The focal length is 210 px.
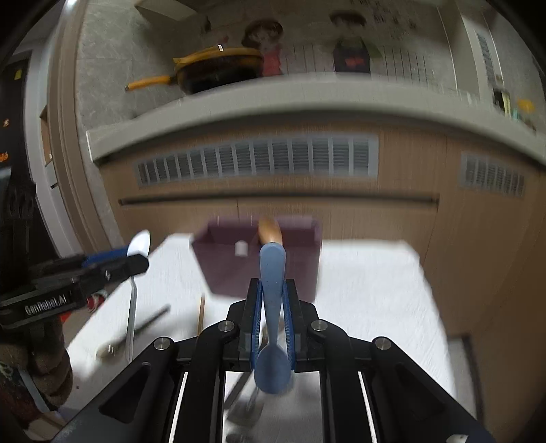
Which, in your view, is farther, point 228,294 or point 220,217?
point 220,217

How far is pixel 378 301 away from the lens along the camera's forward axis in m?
0.288

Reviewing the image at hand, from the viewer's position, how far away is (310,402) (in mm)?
174

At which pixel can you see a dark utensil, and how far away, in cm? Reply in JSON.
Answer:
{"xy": [153, 320], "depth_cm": 29.1}

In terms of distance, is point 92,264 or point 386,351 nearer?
point 386,351

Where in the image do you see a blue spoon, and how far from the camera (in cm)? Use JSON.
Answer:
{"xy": [272, 306], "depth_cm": 12.5}

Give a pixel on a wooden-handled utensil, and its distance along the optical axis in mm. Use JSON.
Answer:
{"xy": [269, 230], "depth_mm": 318}

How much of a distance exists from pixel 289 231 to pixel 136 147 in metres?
0.465

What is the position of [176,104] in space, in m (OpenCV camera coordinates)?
(-0.197, -0.263, 0.344)

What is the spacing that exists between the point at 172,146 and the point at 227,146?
0.480 feet

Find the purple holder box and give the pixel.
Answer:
[259,262]

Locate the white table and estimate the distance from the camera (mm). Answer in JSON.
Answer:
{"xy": [369, 290], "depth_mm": 313}

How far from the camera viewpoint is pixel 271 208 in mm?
444

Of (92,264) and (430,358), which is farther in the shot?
(430,358)

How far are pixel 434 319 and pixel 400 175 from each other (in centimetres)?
26.6

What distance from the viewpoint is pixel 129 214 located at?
22.47 inches

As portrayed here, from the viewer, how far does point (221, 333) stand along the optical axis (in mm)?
73

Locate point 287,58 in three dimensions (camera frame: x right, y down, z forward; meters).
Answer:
(0.070, -0.763, 0.693)

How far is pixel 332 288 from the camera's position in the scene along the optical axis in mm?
331

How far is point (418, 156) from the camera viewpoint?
309 millimetres

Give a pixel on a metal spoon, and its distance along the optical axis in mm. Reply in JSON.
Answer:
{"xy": [113, 347], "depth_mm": 231}

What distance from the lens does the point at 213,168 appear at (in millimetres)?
427

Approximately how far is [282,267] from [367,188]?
0.325 meters
